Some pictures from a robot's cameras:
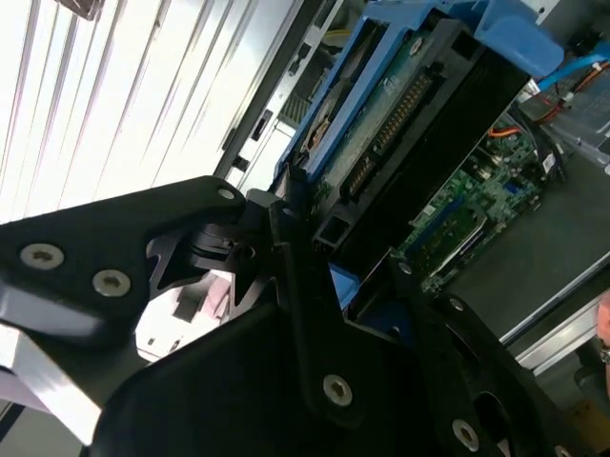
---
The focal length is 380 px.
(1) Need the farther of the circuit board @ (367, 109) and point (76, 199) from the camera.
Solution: point (76, 199)
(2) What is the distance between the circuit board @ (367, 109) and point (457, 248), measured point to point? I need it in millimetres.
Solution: about 348 mm
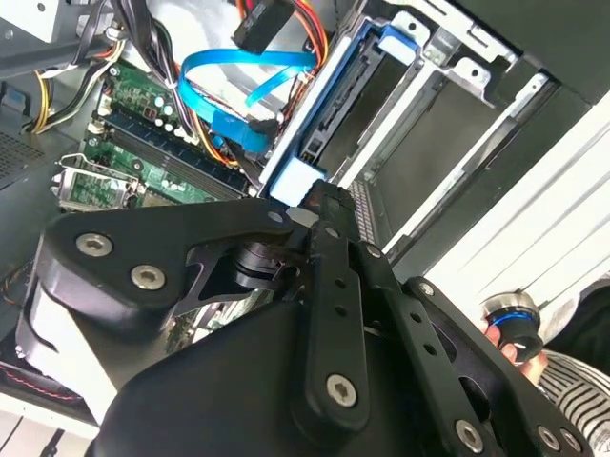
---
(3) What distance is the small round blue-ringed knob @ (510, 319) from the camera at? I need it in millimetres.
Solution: about 418 mm
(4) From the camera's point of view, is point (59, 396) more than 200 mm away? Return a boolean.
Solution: true
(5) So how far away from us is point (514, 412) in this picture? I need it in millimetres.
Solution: about 84 mm
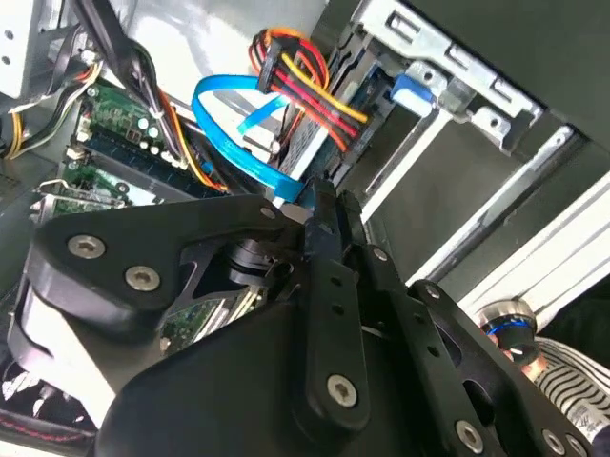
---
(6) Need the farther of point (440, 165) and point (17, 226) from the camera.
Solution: point (17, 226)
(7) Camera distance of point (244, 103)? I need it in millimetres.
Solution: about 310 mm
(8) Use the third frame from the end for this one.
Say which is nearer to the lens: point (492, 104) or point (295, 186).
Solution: point (492, 104)
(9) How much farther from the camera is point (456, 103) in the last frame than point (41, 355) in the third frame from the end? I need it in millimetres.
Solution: 94 mm
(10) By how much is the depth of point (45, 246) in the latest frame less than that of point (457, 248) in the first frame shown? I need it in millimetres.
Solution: 367 mm
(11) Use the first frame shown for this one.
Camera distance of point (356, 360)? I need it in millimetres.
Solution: about 72 mm
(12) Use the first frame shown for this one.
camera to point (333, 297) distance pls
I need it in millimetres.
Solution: about 87 mm
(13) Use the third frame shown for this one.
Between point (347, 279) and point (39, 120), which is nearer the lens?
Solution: point (347, 279)
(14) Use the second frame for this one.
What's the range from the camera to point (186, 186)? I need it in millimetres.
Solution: about 368 mm
